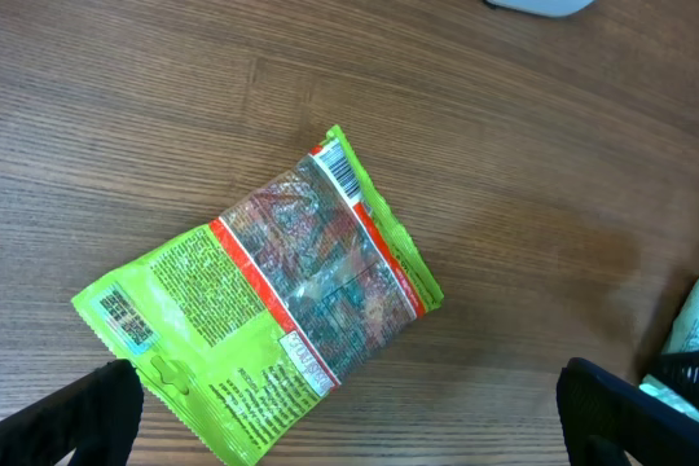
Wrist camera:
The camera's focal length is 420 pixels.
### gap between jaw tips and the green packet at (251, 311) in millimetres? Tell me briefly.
162 mm.

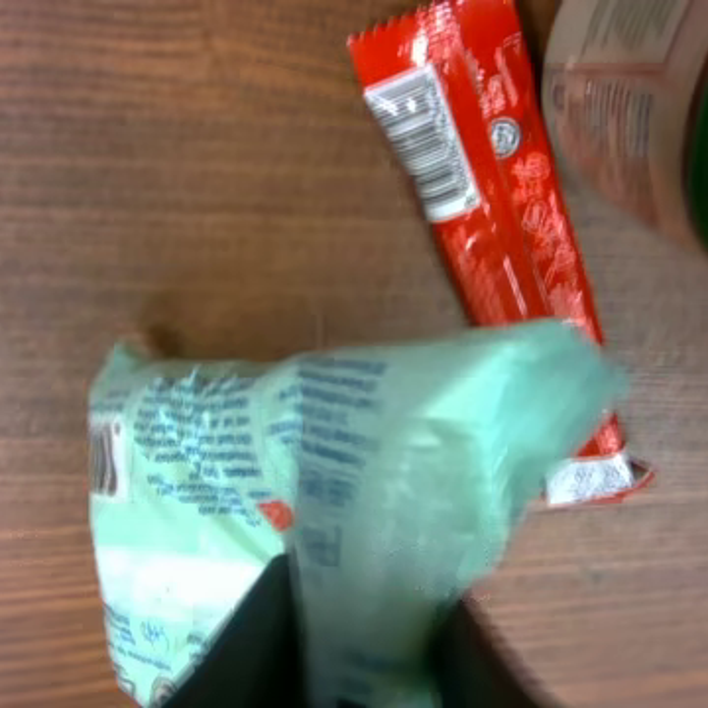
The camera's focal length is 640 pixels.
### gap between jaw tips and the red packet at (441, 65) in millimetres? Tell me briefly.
105 mm.

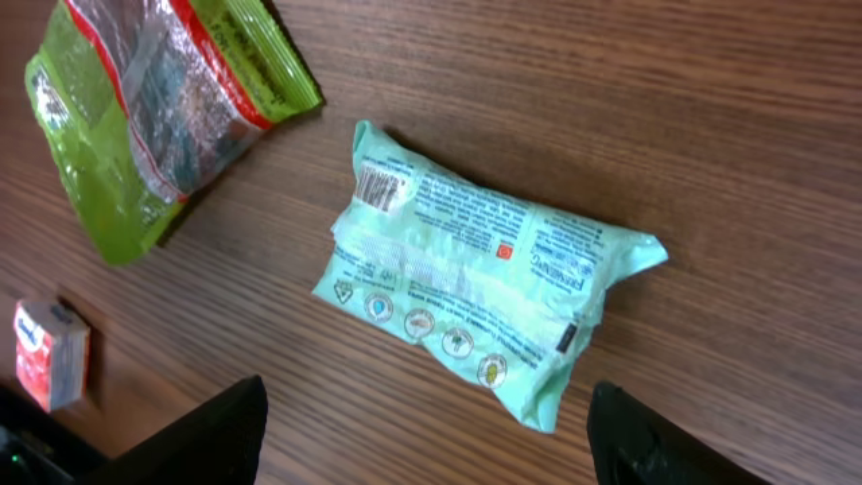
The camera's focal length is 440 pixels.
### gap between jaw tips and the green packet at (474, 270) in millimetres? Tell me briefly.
78 mm.

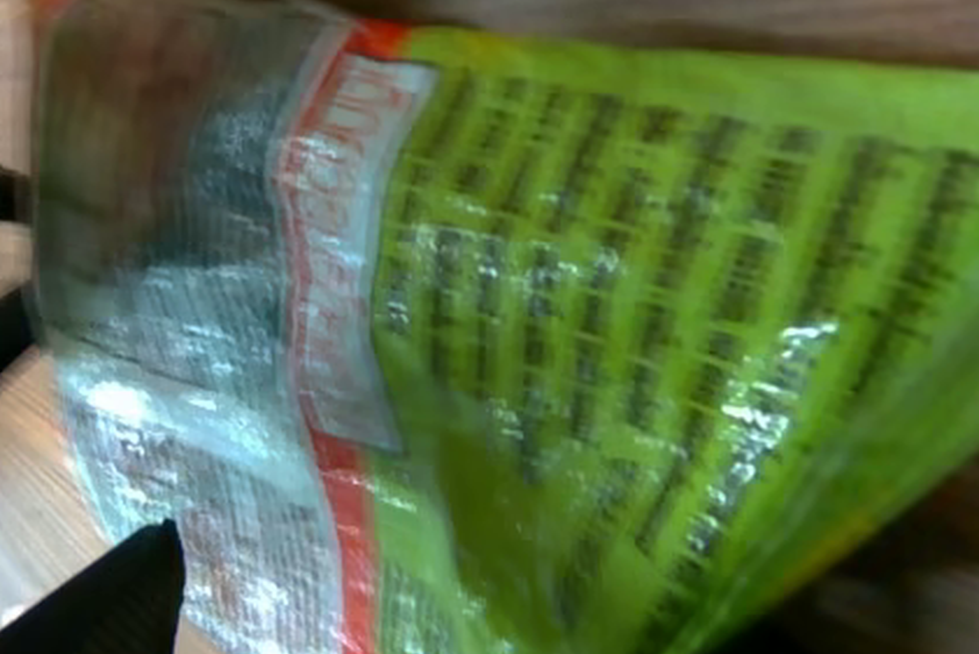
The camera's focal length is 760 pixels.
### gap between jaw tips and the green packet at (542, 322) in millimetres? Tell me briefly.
38 mm.

